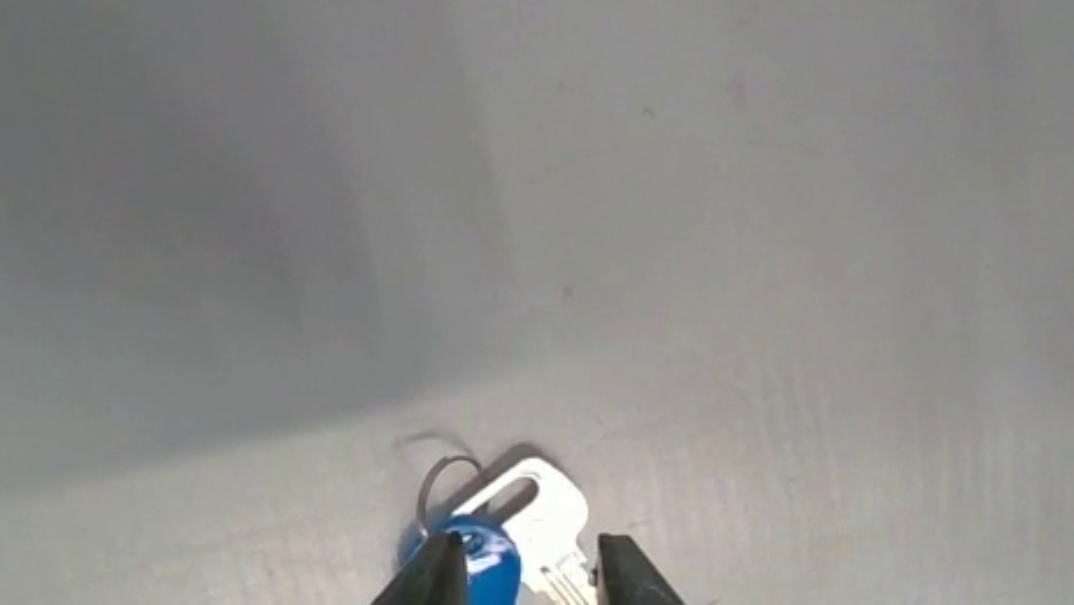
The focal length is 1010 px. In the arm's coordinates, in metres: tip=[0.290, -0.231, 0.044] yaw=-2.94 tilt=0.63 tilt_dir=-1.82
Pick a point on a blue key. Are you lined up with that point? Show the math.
Blue key: at (489, 547)
Spot straight below the gripper: (471, 478)
Gap right in the image ≈ 0.001 m
Gap up in the image ≈ -0.011 m
Image right, in the arm's axes = (cos(yaw), sin(yaw)) = (cos(-2.94), sin(-2.94)) = (-0.980, -0.200)
Image up, in the arm's axes = (-sin(yaw), cos(yaw)) = (0.200, -0.980)
Move = gap right * image right + gap up * image up = 0.001 * (-0.980, -0.200) + (-0.011) * (0.200, -0.980) = (-0.003, 0.011) m
Goal = tip + move = (0.290, -0.231) + (-0.003, 0.011) = (0.287, -0.220) m
Distance to move = sqrt((-0.003)^2 + 0.011^2) = 0.011 m
Lined up (within 0.02 m)? 0.011 < 0.02, so yes
